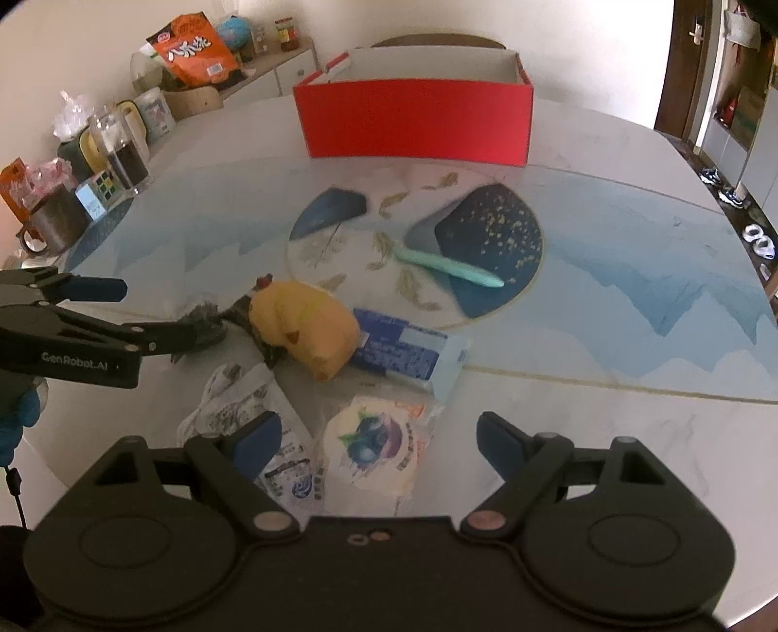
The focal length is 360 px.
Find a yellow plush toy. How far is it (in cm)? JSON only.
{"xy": [304, 328], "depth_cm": 20.3}
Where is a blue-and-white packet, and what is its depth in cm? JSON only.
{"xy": [406, 350], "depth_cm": 23.4}
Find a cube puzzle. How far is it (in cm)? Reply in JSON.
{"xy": [100, 197], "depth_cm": 47.2}
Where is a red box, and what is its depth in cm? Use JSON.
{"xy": [418, 119], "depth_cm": 35.9}
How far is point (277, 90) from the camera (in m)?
0.900
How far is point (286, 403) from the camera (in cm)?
23.0
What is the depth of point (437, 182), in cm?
37.0
